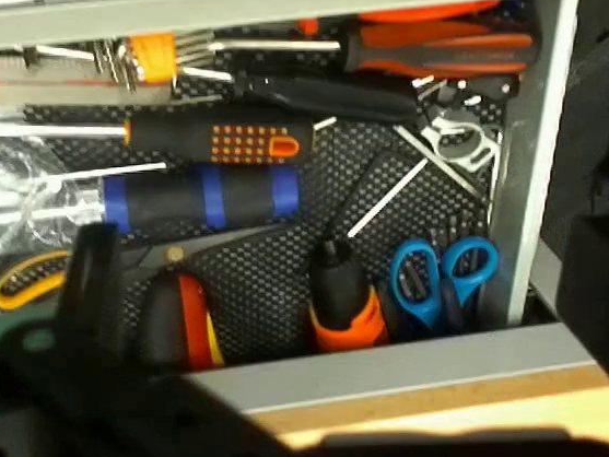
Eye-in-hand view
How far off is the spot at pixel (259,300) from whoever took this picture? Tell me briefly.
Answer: The distance between the lens and the spot at pixel (259,300) is 52.1 cm.
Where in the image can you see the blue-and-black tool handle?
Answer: (203,198)
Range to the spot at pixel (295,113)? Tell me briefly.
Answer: The z-distance from the camera to the spot at pixel (295,113) is 43.4 cm.
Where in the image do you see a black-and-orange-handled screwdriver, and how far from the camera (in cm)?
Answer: (214,136), 42.0 cm
